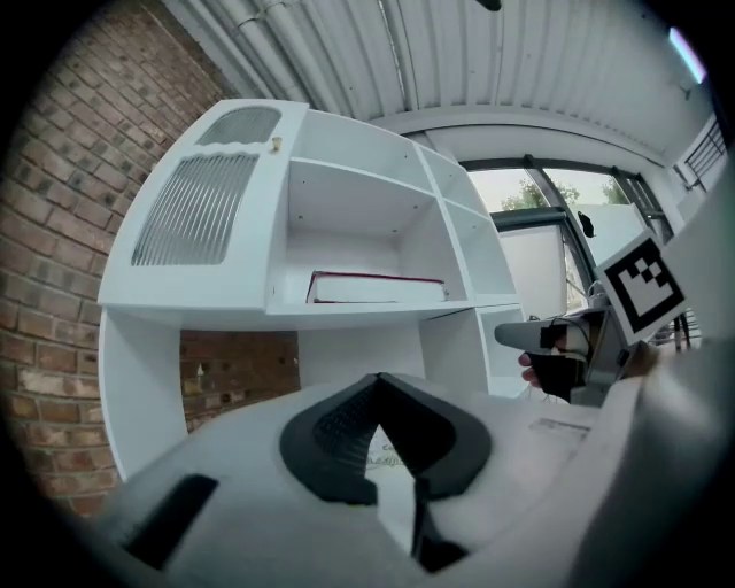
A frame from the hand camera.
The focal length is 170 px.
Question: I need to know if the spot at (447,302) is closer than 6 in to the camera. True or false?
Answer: False.

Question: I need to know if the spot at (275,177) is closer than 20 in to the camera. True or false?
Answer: True.

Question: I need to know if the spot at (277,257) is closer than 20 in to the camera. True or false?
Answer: True.

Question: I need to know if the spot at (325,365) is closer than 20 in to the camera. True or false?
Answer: False.

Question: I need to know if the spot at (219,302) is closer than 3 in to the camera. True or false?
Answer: False.

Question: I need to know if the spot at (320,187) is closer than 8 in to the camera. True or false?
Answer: False.

